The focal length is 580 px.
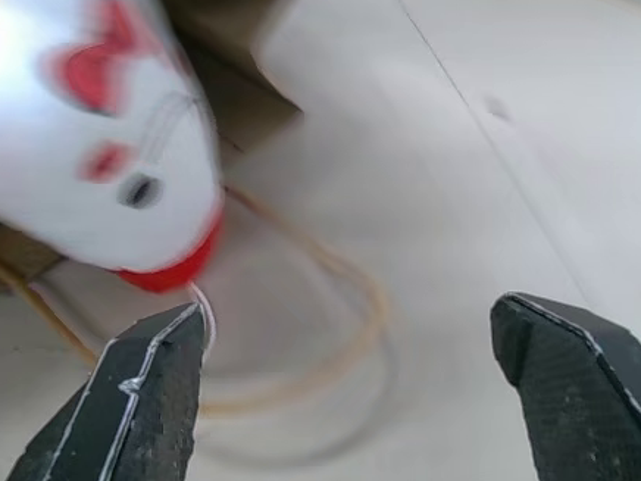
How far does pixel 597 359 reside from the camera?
0.242 feet

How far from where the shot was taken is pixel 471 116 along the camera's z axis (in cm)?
25.8

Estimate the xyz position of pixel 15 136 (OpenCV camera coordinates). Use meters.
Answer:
(-0.053, -0.018, 0.099)

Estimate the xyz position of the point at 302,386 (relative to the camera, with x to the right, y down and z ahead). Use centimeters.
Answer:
(-0.5, 4.2, 16.4)

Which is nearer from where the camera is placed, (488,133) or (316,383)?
(316,383)

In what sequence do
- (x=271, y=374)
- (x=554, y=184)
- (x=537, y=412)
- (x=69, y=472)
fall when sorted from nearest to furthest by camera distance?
(x=69, y=472) → (x=537, y=412) → (x=271, y=374) → (x=554, y=184)

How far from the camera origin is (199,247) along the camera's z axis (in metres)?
0.155

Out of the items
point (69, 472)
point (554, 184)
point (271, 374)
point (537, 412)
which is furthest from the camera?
point (554, 184)

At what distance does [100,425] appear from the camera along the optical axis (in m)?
0.064

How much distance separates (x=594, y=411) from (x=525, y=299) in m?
0.026

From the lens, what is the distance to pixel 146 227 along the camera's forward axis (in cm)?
12.9

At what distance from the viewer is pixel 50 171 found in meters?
0.105

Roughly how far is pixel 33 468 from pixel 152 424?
14mm

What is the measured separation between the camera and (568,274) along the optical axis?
210 mm

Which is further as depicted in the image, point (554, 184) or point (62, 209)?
point (554, 184)

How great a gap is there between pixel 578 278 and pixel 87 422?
188mm

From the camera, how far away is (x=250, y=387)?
0.161 m

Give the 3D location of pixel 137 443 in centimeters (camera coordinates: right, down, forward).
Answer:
(-2.1, 2.3, 6.5)

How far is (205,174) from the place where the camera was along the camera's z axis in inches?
5.44

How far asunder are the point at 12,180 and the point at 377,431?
4.31 inches

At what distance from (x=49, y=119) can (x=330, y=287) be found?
0.352 feet

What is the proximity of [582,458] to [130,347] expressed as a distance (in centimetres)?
6.1

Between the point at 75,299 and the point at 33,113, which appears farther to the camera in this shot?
the point at 75,299
